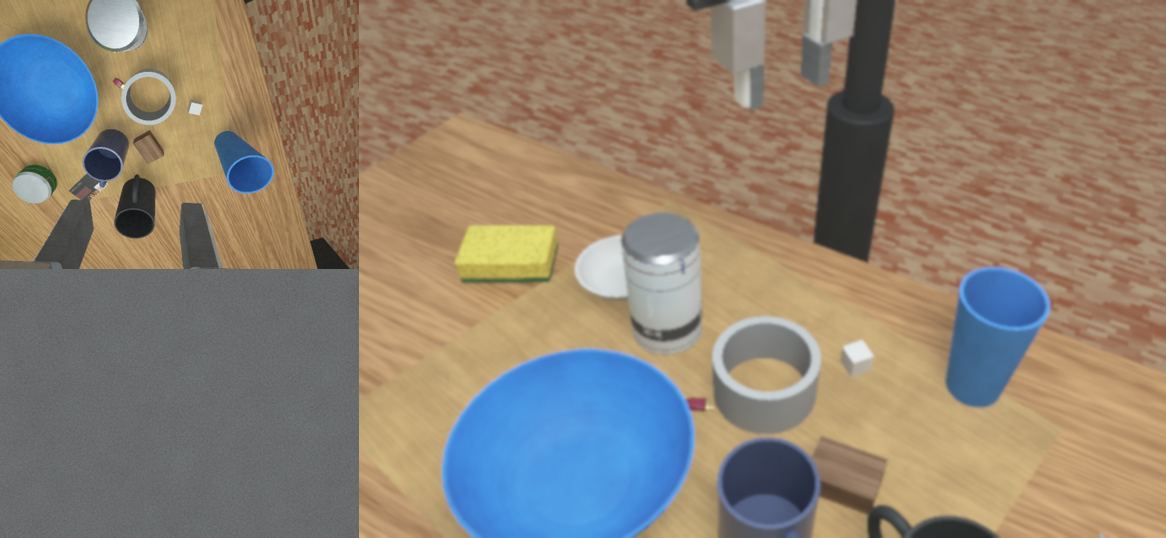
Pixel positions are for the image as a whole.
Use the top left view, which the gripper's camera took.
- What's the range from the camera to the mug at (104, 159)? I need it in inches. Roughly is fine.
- About 15 inches
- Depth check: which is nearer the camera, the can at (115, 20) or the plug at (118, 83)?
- The can
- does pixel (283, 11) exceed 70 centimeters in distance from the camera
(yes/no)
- Yes
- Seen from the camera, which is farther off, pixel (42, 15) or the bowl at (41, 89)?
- The bowl at (41, 89)
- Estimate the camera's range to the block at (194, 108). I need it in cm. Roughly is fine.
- About 36 centimeters
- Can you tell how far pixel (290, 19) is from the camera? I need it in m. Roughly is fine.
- About 1.06 meters
